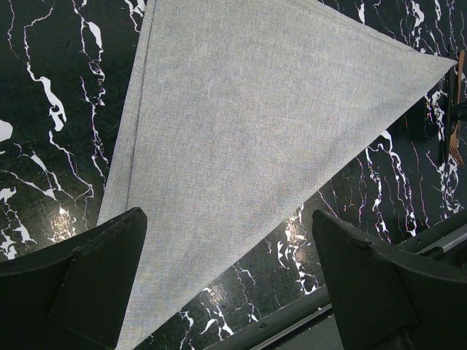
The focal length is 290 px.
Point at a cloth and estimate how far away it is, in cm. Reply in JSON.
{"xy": [255, 96], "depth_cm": 35.0}
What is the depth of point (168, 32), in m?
0.311
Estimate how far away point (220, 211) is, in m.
0.330
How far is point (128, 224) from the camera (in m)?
0.127
